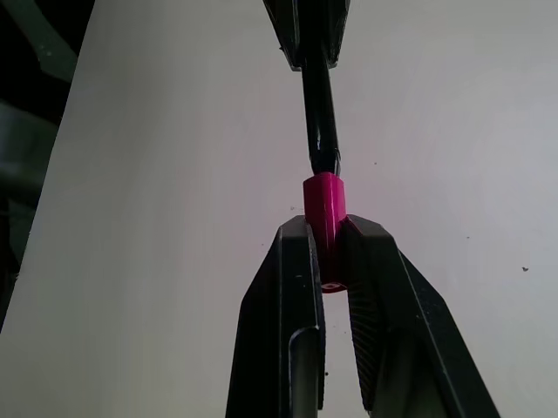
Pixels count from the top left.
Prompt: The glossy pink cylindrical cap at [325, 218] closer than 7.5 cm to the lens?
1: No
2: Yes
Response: 1

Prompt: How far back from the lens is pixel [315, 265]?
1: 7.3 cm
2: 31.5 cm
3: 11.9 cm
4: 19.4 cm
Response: 1

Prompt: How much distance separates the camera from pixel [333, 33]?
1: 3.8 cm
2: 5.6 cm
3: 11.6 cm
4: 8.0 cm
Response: 3

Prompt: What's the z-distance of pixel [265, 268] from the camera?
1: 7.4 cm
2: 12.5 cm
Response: 1

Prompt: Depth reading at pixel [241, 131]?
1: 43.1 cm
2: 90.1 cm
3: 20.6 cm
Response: 3

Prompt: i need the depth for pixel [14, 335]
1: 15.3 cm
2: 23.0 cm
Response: 1

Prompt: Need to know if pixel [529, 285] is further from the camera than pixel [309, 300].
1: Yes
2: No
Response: 1

